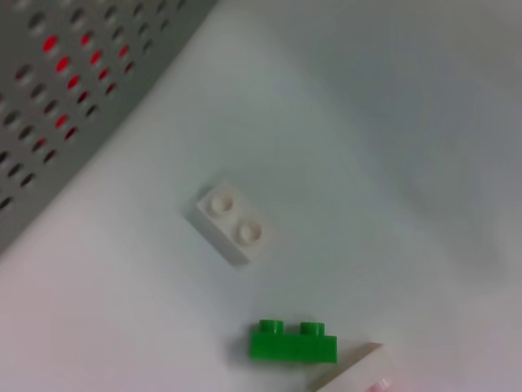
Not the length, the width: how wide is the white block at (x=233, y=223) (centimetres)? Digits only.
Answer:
2.3
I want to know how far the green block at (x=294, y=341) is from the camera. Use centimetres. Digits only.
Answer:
18.2
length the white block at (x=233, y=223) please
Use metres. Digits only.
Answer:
0.033
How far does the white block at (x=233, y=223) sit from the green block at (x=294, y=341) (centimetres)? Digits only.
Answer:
5.0
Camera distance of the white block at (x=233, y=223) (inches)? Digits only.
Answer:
7.6
